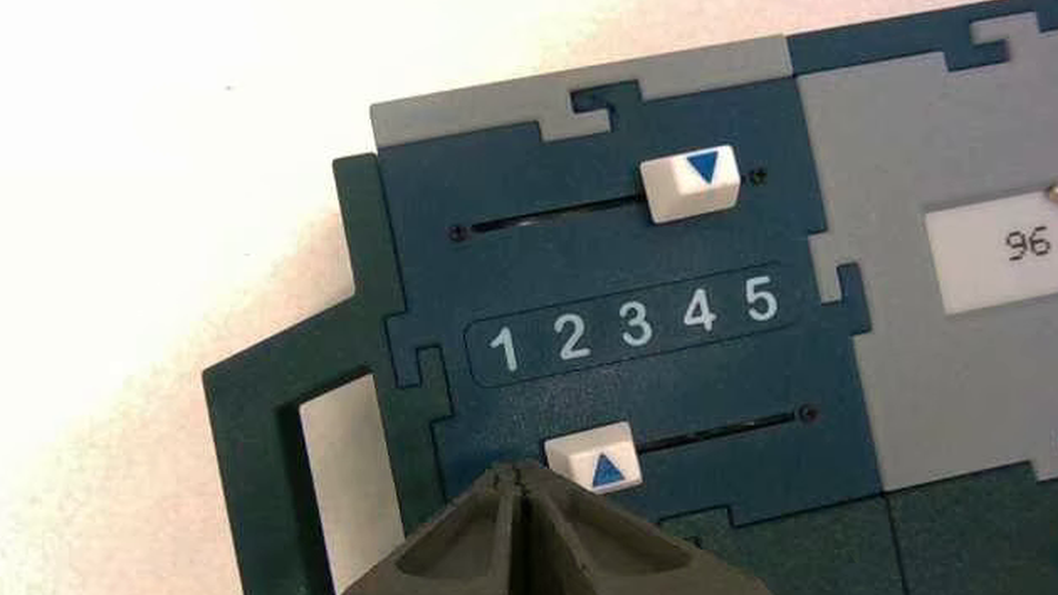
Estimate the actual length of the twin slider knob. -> 20 mm.
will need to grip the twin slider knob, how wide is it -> 14 mm.
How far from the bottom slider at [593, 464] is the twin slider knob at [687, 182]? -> 62 mm.
